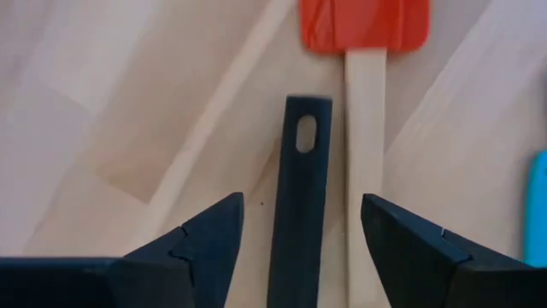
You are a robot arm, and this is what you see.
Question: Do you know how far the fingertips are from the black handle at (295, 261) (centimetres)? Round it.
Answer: ~5 centimetres

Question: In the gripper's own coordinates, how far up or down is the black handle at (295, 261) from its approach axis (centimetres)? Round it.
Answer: 4 centimetres down

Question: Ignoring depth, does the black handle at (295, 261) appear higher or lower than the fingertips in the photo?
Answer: lower

